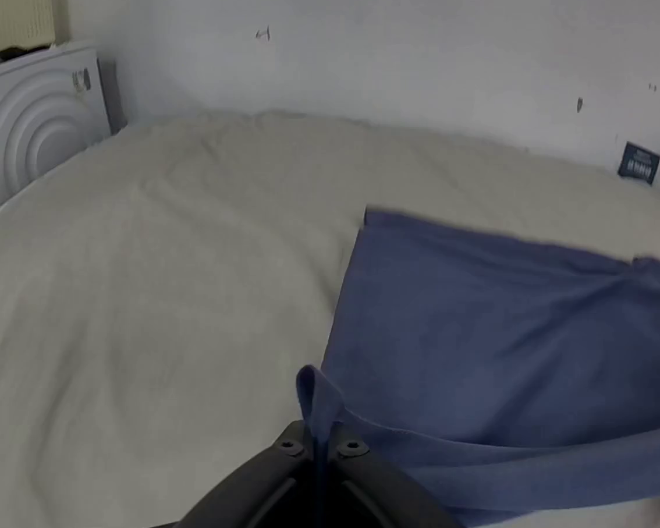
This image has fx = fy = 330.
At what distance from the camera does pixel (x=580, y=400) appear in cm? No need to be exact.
21
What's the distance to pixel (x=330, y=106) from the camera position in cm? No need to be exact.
95
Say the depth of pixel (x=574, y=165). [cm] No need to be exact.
77
